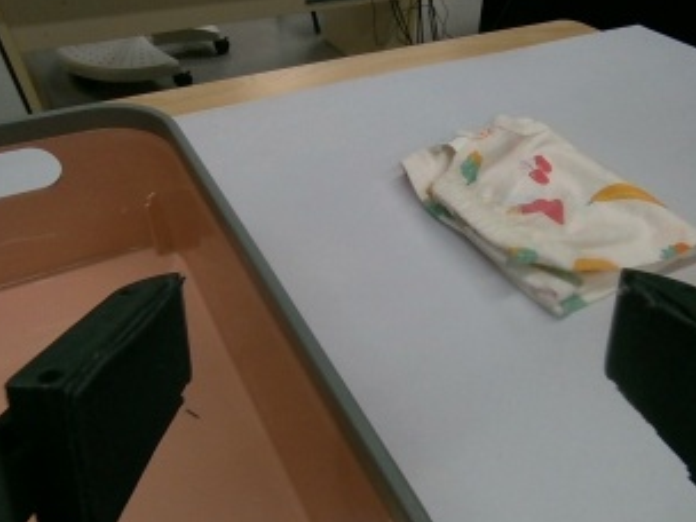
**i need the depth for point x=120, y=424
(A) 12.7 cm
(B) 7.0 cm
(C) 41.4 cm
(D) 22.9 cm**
B

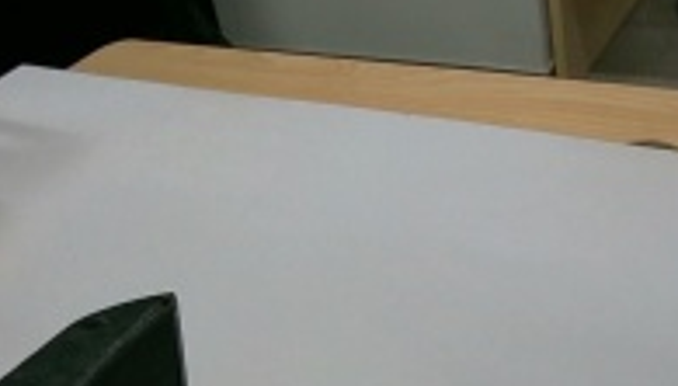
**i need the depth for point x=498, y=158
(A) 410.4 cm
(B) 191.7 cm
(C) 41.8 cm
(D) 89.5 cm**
C

